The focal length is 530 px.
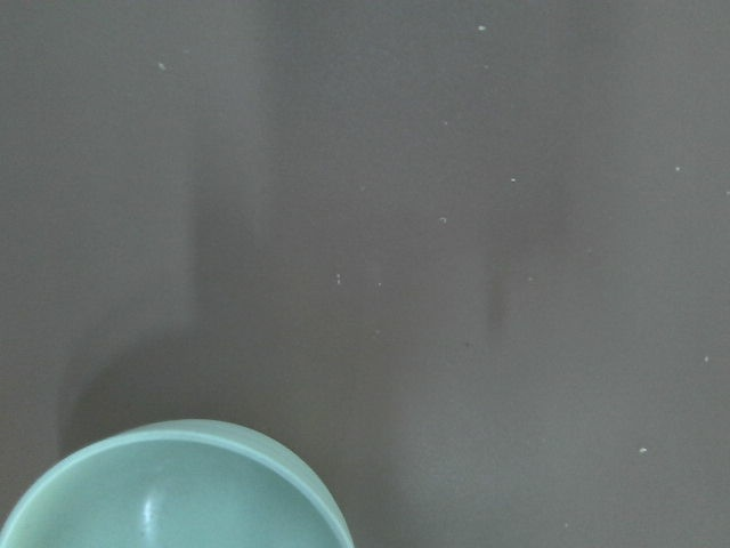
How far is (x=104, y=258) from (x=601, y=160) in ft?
0.721

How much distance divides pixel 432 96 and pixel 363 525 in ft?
0.637

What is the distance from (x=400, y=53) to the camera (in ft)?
0.728

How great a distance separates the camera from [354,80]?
223mm

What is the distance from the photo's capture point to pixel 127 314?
23.4cm

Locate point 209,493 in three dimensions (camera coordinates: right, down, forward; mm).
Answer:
(-71, 100, 239)

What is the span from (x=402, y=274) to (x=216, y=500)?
133 millimetres

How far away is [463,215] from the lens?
22.8 centimetres

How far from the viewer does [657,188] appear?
226mm

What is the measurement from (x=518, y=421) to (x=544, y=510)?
0.044 meters

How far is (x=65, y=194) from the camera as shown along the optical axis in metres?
0.229

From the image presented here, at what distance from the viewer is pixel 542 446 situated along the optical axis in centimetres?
23.8

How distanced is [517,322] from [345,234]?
8.5cm

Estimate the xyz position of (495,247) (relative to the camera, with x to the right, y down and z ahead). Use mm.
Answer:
(56, -11, 229)

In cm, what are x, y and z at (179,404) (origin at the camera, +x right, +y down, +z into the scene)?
(-8.4, 6.0, 23.8)

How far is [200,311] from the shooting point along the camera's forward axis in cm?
23.3

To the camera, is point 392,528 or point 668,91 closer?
point 668,91

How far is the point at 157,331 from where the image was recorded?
0.769 ft

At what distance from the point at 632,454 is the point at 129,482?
0.222 meters
